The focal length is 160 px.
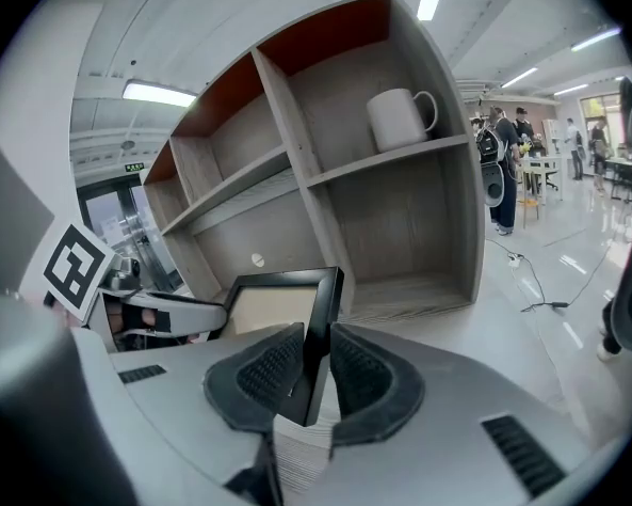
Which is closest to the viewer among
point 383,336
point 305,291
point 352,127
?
point 383,336

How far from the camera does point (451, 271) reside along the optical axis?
0.314 m

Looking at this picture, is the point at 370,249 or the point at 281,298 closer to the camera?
the point at 281,298

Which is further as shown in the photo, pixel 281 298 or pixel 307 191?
pixel 307 191

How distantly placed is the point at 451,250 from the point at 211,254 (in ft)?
2.668

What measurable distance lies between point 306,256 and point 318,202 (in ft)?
0.711

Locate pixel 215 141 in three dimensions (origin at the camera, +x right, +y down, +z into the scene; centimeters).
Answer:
(-30.8, -33.5, 38.0)

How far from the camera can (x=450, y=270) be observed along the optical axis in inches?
12.54

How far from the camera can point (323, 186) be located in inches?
12.60

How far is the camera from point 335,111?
10.60 inches

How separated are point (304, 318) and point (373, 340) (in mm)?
58

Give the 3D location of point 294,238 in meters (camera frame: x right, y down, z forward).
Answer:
(-0.060, -0.040, 0.448)

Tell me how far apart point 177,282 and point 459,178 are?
4.021 metres

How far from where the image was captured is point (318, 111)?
0.914 feet

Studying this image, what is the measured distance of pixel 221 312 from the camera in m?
0.158

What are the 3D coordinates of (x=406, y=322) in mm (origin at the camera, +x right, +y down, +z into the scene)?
(164, 129, 259)

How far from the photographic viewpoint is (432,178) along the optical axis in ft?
0.894

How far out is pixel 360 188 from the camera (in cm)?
33.3

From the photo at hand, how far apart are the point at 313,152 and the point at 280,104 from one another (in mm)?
120

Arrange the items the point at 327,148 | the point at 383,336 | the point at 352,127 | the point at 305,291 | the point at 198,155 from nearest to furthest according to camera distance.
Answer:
the point at 383,336 < the point at 305,291 < the point at 352,127 < the point at 327,148 < the point at 198,155

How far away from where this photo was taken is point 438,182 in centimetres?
27.0

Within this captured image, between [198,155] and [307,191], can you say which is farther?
[198,155]
